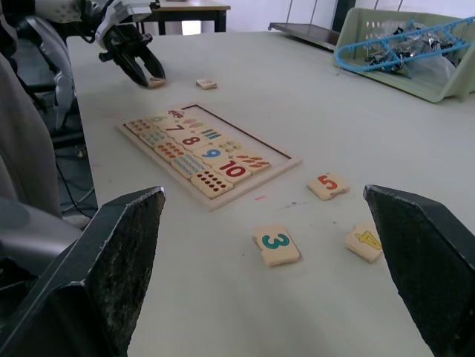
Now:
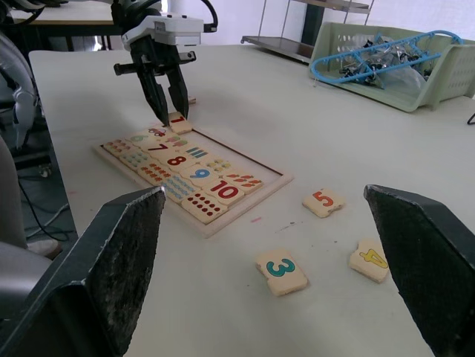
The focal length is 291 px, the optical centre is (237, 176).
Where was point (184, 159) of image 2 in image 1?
[198, 139]
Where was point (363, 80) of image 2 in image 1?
[389, 69]
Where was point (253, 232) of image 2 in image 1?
[255, 209]
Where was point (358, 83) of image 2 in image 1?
[384, 72]
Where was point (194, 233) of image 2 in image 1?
[200, 206]
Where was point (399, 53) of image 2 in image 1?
[431, 40]
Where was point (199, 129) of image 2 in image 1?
[215, 112]
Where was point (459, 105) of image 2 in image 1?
out of view
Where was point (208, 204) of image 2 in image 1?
[215, 181]
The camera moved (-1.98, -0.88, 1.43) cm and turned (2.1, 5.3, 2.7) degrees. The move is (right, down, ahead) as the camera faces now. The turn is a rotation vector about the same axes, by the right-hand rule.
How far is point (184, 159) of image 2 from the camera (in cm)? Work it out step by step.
Match in image 1: (198, 139)
Lens distortion: small
Corrected for the turn = (198, 139) rotated by (-2.1, -5.3, -2.7) degrees = (169, 152)
Parallax in x = 169 - 184 = -15 px
Pixels from centre = 169 - 237 = -68 px
Depth = (focal length * move right - pixels from centre * move ahead) / parallax = (291 * (-1.98) - (-68) * 1.43) / (-15) = (-576.18 - (-97.24)) / (-15) = -478.94 / (-15) = 31.9 cm
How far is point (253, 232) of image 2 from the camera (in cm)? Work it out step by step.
Match in image 1: (255, 209)
Lens distortion: small
Corrected for the turn = (255, 209) rotated by (-2.1, -5.3, -2.7) degrees = (230, 220)
Parallax in x = 230 - 253 = -23 px
Pixels from centre = 230 - 237 = -7 px
Depth = (focal length * move right - pixels from centre * move ahead) / parallax = (291 * (-1.98) - (-7) * 1.43) / (-23) = (-576.18 - (-10.01)) / (-23) = -566.17 / (-23) = 24.6 cm
